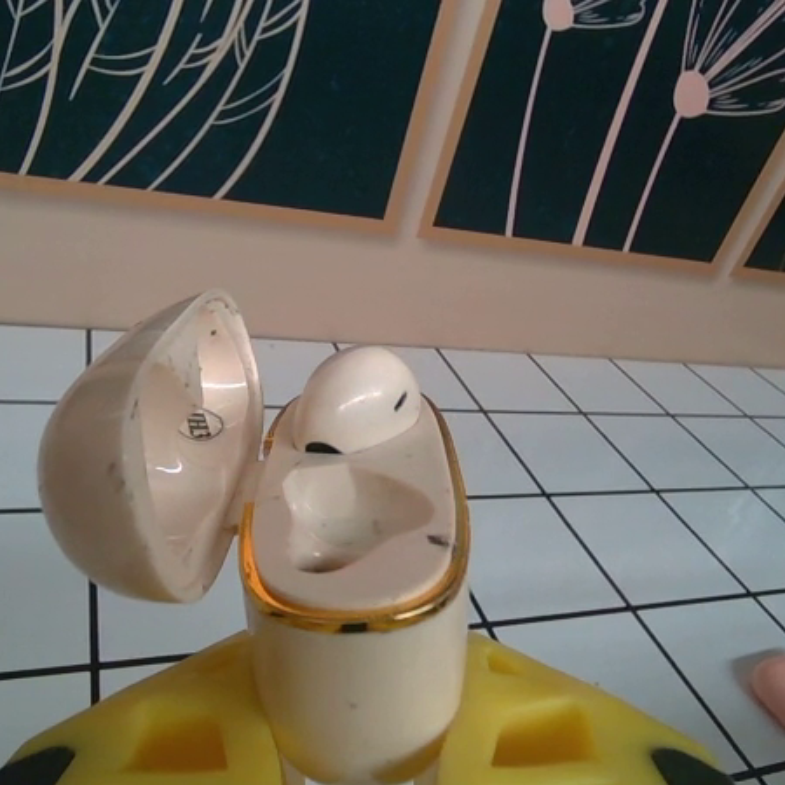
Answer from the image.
If the cream earbud at (360, 402) tows the lid behind it, which way is the pair heading in the image, right or left? -> right
To move the lid off the picture by the shortest route, should it be slid left or right? -> left
